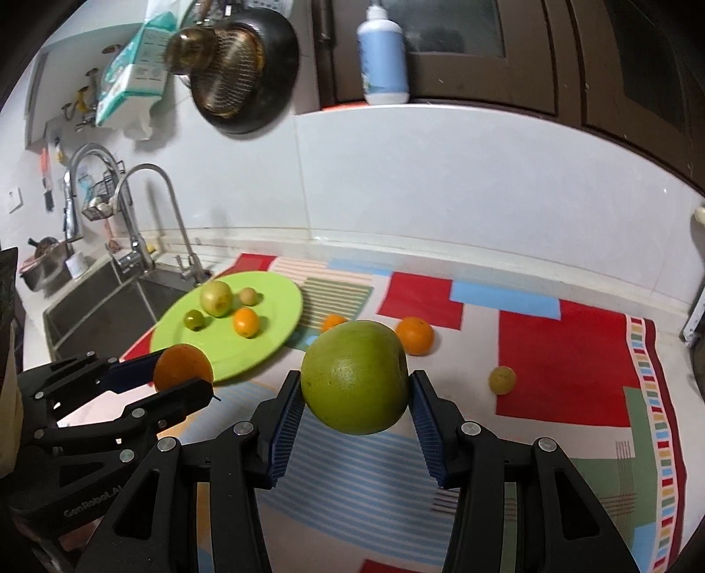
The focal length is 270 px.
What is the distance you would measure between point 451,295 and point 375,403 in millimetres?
276

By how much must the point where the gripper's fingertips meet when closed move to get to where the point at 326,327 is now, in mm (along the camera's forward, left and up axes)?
(159, 33, 11)

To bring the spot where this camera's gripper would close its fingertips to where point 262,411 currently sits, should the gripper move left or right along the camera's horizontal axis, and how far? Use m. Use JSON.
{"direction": "left", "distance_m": 0.035}

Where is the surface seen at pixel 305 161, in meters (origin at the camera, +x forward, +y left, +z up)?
(0.359, 0.076, 0.210)

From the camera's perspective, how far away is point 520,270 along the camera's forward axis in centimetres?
31.9

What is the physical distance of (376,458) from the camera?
0.626ft

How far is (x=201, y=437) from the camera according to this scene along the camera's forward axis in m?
0.204

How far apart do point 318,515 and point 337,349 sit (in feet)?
0.488

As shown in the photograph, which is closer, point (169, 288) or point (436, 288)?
point (436, 288)

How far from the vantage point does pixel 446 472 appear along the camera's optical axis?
6.3 centimetres

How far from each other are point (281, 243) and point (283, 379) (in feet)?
0.874

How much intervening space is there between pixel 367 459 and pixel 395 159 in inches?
13.23

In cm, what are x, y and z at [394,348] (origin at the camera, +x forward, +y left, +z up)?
(10.4, -1.5, -1.7)

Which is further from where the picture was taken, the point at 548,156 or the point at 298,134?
the point at 298,134

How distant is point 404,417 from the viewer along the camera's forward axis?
22.1 centimetres

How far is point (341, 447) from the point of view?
0.201m

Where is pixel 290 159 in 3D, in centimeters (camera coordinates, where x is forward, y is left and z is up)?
(36.4, 10.1, 21.9)

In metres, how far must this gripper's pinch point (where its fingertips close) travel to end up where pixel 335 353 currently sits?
0.035

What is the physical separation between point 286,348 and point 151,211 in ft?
2.152

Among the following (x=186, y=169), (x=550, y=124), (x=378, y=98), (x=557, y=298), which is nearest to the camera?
(x=550, y=124)

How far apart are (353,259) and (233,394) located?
25.8 centimetres

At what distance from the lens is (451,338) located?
291 millimetres

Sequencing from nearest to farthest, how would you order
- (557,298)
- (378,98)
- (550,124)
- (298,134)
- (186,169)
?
(550,124), (378,98), (557,298), (298,134), (186,169)

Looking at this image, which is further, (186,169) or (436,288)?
(186,169)

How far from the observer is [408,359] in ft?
0.902

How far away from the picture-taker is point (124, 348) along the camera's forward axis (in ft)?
1.121

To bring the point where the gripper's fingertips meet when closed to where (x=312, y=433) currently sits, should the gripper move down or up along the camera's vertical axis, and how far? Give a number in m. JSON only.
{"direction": "down", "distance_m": 0.075}
